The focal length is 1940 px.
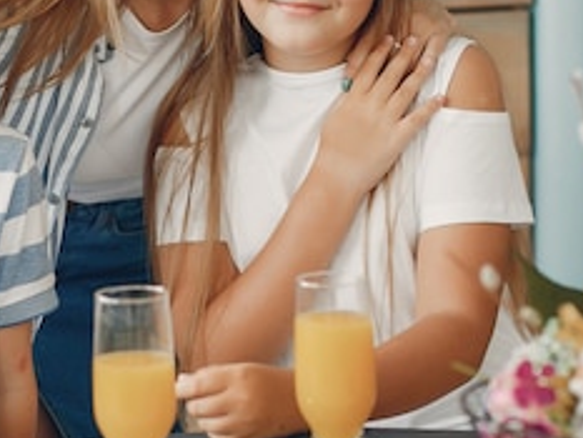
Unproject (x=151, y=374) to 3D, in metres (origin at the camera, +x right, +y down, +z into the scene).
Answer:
(-0.11, 0.12, 1.49)

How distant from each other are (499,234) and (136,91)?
0.54m

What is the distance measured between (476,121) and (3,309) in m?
0.56

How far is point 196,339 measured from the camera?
80.1 inches

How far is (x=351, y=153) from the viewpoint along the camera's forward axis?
2039 millimetres

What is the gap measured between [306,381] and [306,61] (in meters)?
0.71

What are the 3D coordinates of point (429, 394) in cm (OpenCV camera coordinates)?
(13, 17, 187)

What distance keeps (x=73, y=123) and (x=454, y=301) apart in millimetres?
573

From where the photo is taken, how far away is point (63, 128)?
2.30 m

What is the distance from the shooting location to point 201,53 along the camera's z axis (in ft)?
7.33

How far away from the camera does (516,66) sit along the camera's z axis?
10.9 ft

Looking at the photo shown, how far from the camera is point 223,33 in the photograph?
217 centimetres

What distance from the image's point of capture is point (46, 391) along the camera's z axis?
2.46m

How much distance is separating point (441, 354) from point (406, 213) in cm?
23

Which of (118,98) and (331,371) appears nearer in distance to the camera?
(331,371)

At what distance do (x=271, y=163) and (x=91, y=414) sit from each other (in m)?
0.47

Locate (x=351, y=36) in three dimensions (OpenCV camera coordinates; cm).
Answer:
(7, -20, 217)

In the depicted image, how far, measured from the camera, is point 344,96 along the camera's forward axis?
2.11 m

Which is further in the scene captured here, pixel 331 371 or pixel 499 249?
pixel 499 249

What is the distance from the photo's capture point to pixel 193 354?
2.03m
